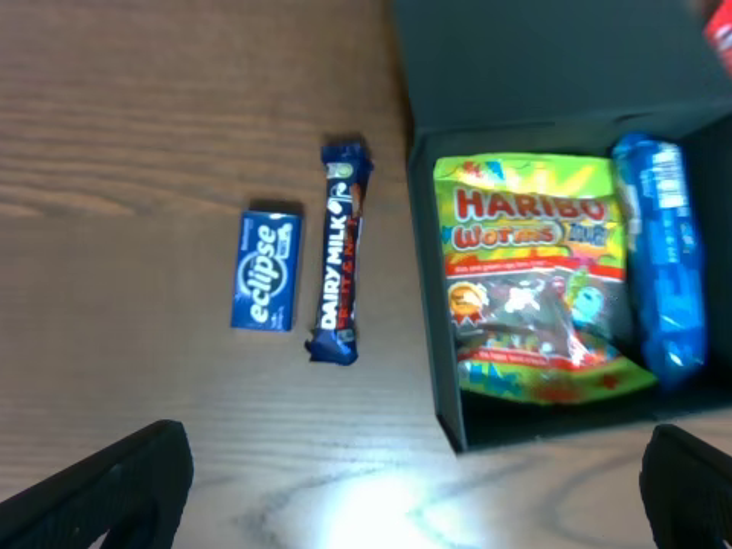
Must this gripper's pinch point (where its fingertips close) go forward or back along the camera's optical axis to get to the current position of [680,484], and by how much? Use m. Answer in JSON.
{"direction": "back", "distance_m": 0.018}

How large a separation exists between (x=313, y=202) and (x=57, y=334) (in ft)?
0.64

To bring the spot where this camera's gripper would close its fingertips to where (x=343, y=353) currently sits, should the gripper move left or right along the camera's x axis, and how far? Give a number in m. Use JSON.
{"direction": "left", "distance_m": 0.022}

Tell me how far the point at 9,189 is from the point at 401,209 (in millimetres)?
264

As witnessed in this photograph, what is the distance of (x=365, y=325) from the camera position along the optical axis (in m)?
0.35

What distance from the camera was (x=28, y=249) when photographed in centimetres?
35.2

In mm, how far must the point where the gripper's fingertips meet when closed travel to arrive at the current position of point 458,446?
197

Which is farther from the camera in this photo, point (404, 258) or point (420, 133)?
point (404, 258)

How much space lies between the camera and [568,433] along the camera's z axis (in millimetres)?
272

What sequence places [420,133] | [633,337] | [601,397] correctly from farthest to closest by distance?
[633,337]
[601,397]
[420,133]

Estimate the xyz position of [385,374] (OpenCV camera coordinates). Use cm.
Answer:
(1.4, 7.0, 35.1)

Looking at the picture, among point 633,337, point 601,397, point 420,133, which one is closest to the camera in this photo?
point 420,133

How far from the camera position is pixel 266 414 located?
35.0cm

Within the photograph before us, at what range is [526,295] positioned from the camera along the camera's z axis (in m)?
0.32

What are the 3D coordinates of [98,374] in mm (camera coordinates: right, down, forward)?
(-180, 68, 351)

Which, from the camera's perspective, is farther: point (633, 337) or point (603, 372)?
point (633, 337)

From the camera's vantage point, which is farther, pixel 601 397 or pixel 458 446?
pixel 601 397

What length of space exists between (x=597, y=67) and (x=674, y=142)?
8.6 centimetres

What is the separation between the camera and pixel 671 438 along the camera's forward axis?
8.2 cm

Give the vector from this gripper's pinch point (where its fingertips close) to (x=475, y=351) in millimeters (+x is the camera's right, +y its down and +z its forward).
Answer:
(63, 16, 221)

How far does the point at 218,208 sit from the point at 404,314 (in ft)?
0.49

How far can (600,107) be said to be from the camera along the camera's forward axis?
10.79 inches

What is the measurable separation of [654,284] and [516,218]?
10.2cm

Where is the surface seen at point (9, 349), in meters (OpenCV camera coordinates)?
(-0.236, 0.050, 0.351)

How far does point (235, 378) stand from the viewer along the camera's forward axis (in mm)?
351

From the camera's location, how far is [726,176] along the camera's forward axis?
29.0 centimetres

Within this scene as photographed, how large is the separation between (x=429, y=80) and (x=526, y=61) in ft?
0.20
